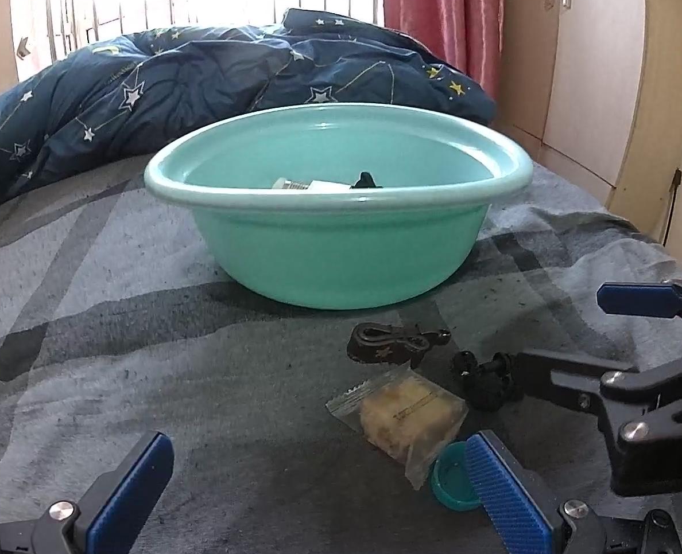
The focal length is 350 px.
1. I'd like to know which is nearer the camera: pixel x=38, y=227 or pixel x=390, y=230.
Pixel x=390, y=230.
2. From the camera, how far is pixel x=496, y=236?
Roughly 0.299 m.
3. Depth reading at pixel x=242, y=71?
Roughly 0.533 m.
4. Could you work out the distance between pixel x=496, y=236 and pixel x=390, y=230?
Roughly 0.180 m.
